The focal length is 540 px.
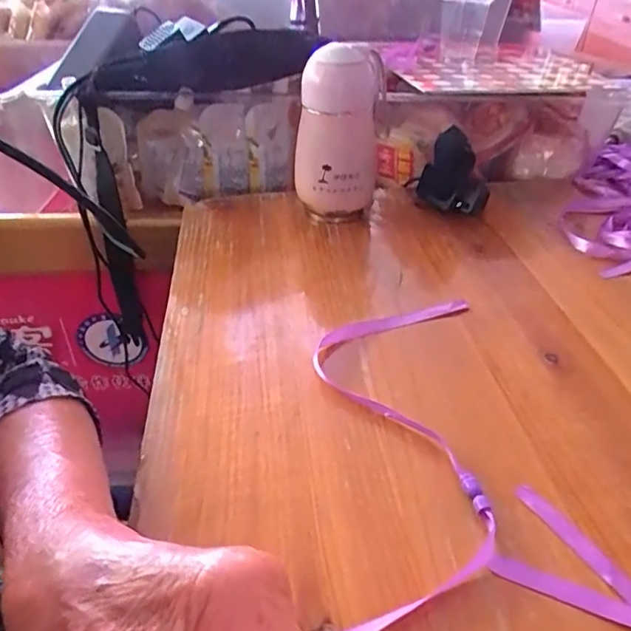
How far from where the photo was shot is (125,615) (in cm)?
14.5

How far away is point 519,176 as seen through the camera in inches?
25.56

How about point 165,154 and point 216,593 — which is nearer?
point 216,593

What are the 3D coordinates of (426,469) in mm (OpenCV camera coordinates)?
(61, 85, 297)

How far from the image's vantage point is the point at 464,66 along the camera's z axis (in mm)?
657

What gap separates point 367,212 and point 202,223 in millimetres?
166

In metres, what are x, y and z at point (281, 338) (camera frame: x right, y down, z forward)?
(-0.024, 0.016, 0.391)

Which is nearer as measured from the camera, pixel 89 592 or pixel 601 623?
pixel 89 592

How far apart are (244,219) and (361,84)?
6.80 inches

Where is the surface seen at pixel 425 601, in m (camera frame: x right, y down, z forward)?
(0.048, 0.126, 0.238)

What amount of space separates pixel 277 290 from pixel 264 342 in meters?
0.076

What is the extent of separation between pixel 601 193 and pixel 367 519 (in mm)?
490

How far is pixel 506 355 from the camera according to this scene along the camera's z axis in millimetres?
375

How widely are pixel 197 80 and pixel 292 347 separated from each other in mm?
339

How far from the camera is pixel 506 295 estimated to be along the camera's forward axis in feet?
1.437

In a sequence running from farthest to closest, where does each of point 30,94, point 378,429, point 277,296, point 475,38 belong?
1. point 475,38
2. point 30,94
3. point 277,296
4. point 378,429

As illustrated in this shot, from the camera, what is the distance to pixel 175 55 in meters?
0.576

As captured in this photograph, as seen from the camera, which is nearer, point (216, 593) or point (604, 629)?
point (216, 593)

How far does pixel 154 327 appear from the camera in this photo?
25.87 inches

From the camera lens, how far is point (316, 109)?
46.7 centimetres

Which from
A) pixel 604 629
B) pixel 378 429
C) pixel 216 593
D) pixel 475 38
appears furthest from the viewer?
pixel 475 38

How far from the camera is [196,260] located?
0.486 metres

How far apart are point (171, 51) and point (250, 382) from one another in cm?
41.2
